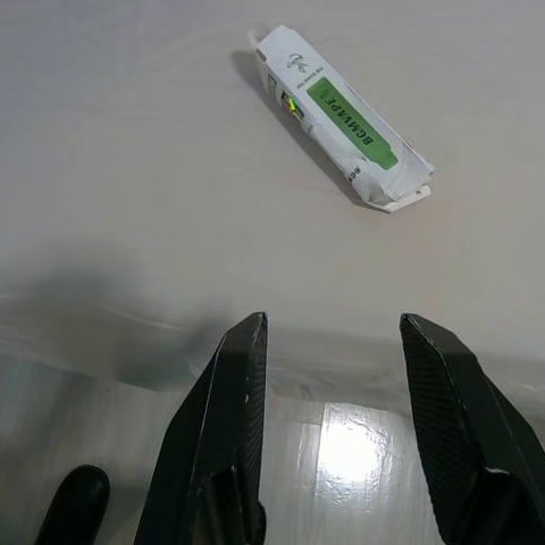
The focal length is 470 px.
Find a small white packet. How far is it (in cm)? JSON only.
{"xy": [386, 173], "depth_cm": 28.3}
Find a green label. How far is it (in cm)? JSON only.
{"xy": [354, 125], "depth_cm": 29.2}
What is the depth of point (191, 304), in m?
0.300
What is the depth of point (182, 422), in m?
0.077
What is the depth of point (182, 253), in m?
0.304
